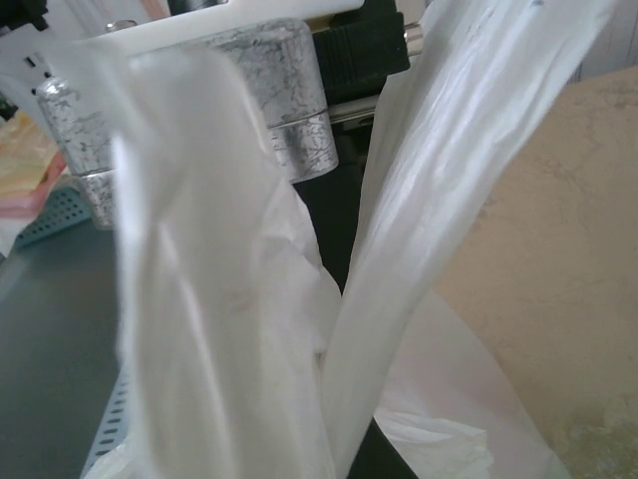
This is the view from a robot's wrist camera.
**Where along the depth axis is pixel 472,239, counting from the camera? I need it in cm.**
45.7 cm

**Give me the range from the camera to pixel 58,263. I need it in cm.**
72.2 cm

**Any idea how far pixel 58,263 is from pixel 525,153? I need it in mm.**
804 mm

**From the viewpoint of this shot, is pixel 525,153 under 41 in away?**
yes

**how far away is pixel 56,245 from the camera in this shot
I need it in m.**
0.775 m

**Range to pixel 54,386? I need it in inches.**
20.0 in

